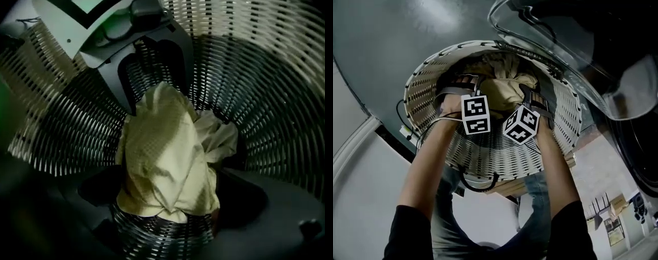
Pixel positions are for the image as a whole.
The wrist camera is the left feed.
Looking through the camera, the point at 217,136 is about 0.146 m away.
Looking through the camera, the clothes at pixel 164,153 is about 0.125 m away.
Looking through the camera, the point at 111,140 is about 0.205 m away.
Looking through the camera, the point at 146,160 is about 0.135 m away.
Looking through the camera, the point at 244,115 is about 0.119 m away.
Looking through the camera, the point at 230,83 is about 0.119 m away.
